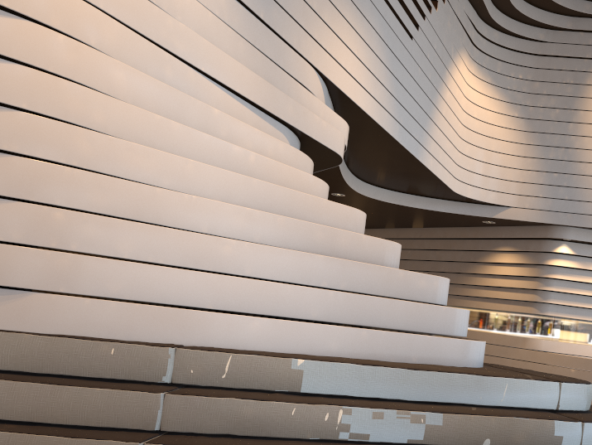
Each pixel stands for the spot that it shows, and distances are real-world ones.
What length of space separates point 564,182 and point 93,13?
8.15 meters

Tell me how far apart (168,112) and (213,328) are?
1.12 metres

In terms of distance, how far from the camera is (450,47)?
8.83 m

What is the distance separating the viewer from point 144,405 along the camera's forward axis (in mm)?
2987

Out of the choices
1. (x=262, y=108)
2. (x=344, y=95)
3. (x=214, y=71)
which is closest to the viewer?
(x=214, y=71)

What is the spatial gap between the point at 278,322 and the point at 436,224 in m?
8.56

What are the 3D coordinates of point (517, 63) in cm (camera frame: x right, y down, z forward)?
(311, -222, 1034)

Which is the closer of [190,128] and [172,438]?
[172,438]

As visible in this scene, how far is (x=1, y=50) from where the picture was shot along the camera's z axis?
301cm

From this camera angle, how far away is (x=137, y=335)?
3236mm

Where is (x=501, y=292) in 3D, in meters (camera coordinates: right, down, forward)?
(3.18, 1.07, 11.10)

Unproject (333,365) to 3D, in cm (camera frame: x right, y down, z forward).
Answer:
(18, 68, 344)

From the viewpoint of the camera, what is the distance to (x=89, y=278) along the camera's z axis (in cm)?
318

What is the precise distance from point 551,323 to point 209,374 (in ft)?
29.1

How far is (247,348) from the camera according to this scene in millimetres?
3447

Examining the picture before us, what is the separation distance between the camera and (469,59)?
9.74 meters

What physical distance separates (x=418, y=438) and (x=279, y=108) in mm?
2395

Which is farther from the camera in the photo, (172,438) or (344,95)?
(344,95)

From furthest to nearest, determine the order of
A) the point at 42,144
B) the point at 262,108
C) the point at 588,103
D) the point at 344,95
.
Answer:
the point at 588,103 > the point at 344,95 > the point at 262,108 > the point at 42,144

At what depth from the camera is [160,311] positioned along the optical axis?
3282 mm

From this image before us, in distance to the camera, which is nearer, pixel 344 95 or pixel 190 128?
pixel 190 128

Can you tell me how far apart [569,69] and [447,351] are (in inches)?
292

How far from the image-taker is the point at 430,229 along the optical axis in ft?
39.9
